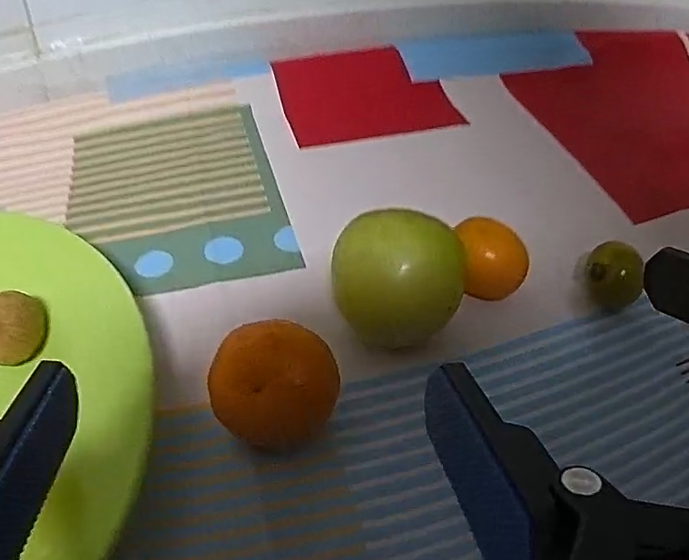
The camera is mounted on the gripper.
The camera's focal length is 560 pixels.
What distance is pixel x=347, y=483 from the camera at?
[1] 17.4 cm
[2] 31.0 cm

[1] 17.4 cm

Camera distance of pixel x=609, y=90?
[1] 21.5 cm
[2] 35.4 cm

[2] 35.4 cm

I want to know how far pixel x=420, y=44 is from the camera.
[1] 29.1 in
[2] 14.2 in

[2] 14.2 in

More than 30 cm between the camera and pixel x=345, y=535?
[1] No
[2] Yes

[1] No

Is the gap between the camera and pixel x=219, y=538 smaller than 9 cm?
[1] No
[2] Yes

[1] No

